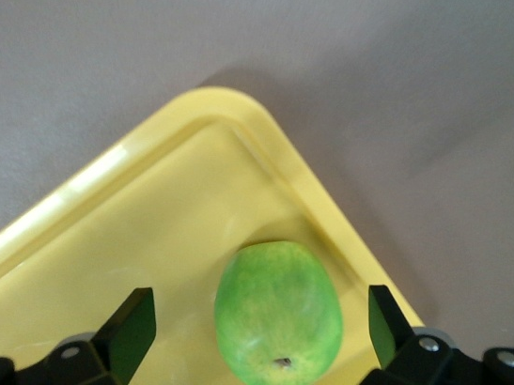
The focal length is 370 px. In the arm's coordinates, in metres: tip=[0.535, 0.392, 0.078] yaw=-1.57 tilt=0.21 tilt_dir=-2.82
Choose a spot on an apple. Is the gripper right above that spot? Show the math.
Apple: pixel (279, 310)
Where the gripper would land: (259, 212)
Gap right in the picture: about 0.008 m
Gap up in the picture: about -0.026 m
Picture right, in the arm's axes = (cos(yaw), sin(yaw)) = (cos(-1.57), sin(-1.57)) = (0.001, -1.000)
Picture up, in the arm's axes = (-sin(yaw), cos(yaw)) = (1.000, 0.001)
Move = gap right * picture right + gap up * picture up = 0.008 * (0.001, -1.000) + (-0.026) * (1.000, 0.001) = (-0.026, -0.008) m
Goal = tip + move = (0.535, 0.392) + (-0.026, -0.008) = (0.509, 0.384) m
Distance to move = sqrt((-0.026)^2 + (-0.008)^2) = 0.027 m
Lined up (within 0.02 m)? 0.027 >= 0.02, so no
